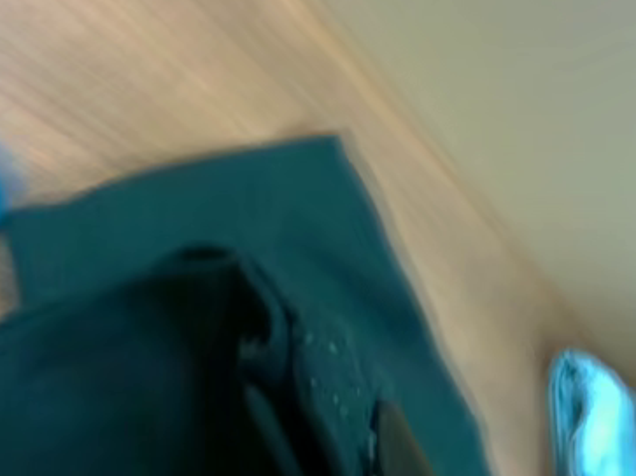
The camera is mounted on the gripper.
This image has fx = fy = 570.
Operator: What is the distance between the camera and point (374, 226) (inches)? Just the number.
Robot: 18.1
Operator: Would you say point (608, 335) sits under 20 in away from the camera? (yes/no)
Robot: no
Operator: Point (628, 464) — depth (inches)? Just the number.
Robot: 26.0
Operator: Between point (498, 56) and point (544, 202), how far is it (inches)? Just the number.
Robot: 7.8
Operator: What is the depth value of point (414, 93) (inches)? Just the number.
Robot: 20.9
Operator: Depth of point (498, 56) from the viewer (inches)? Just the number.
Robot: 18.4
Operator: Which of point (544, 202) or point (517, 93) is the shorter distance from the camera?
Robot: point (517, 93)
Operator: how far point (628, 464) from point (608, 335)
Report lengths in inches. Just the number.
Robot: 7.3
